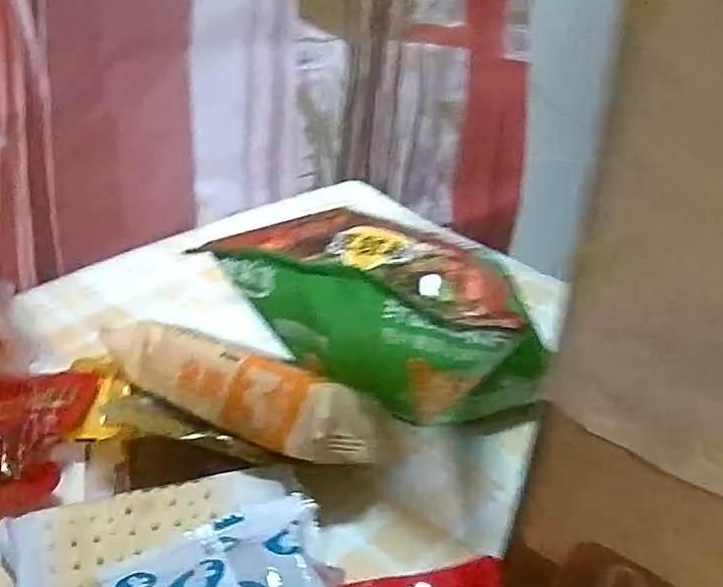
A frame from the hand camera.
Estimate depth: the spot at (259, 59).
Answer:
roughly 51.8 cm
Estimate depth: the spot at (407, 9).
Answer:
roughly 59.1 cm
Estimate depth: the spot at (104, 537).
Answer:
roughly 21.6 cm
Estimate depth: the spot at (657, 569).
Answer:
roughly 17.2 cm
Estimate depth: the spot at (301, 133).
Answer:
roughly 57.3 cm
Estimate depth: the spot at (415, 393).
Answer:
roughly 26.3 cm
